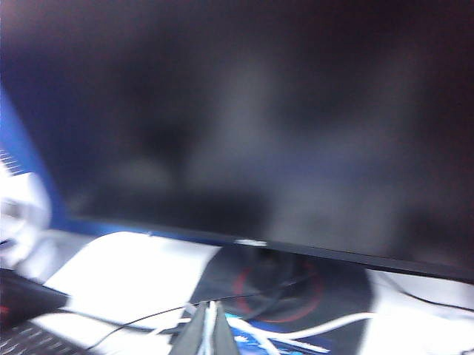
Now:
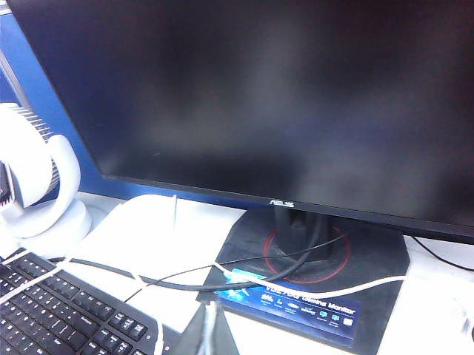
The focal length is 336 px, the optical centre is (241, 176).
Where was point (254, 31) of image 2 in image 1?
[223, 81]
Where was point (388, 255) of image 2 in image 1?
[358, 291]
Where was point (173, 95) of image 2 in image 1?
[146, 136]
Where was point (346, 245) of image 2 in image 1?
[318, 281]
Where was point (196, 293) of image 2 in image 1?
[170, 336]
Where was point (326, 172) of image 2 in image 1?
[294, 211]
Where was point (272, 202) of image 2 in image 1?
[244, 241]
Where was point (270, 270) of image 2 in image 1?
[243, 309]
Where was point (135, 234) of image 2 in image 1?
[104, 274]
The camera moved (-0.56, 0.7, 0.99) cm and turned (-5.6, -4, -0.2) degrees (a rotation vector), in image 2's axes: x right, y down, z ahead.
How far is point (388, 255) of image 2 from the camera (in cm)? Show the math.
Same point in image 1: (358, 291)
Lens distortion: small
With the camera's turn undone = (358, 291) rotated by (5.6, 4, 0.2) degrees = (381, 258)
Shift in x = 381 - 388 = -7 px, too small to triangulate
Depth by eye ≈ 46.4 cm
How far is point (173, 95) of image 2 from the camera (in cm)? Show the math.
Same point in image 1: (146, 136)
Lens distortion: small
With the camera's turn undone = (146, 136) rotated by (5.6, 4, 0.2) degrees = (170, 103)
Shift in y = 103 - 95 = 8 px, too small to triangulate
Depth by eye ≈ 35.8 cm
